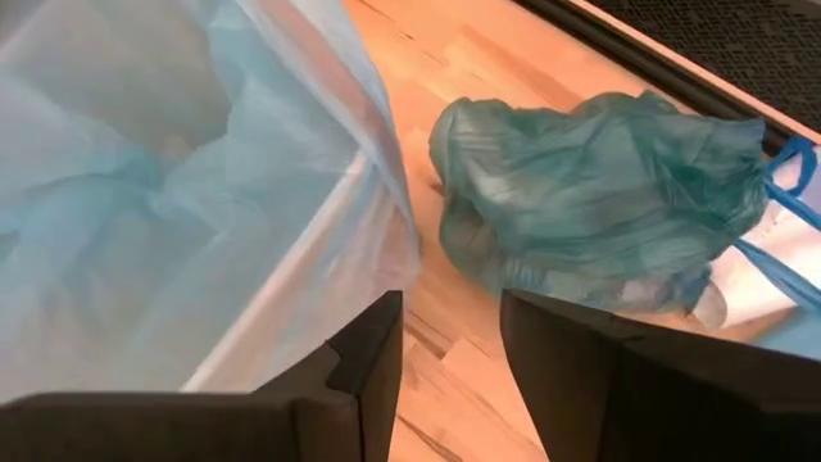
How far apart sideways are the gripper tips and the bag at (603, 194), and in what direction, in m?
0.106 meters to the right or so.
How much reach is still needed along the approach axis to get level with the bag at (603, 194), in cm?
15.0 centimeters.
